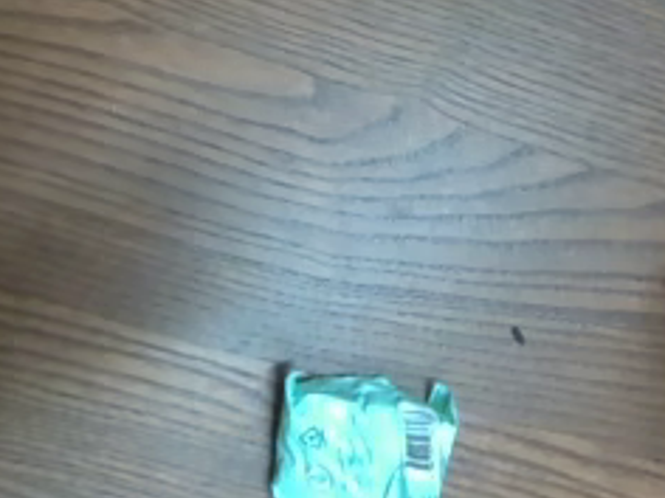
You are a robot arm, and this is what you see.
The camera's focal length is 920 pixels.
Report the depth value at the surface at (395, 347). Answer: ~0.405 metres
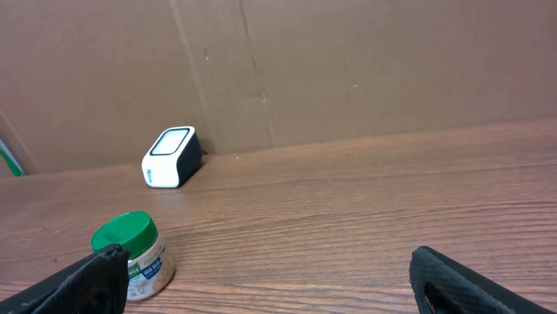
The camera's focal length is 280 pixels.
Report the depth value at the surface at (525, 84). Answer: ~0.510 metres
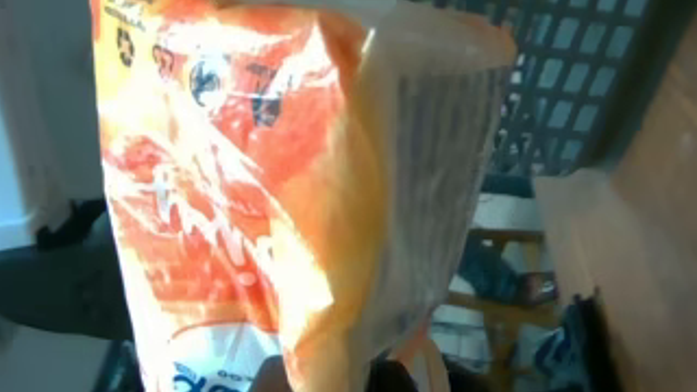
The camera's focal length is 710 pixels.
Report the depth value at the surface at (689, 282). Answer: ~0.486 metres
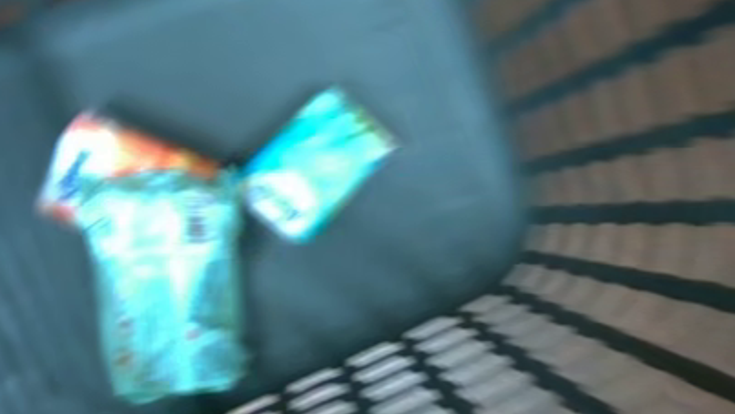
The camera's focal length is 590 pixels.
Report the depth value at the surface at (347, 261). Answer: ~0.355 metres
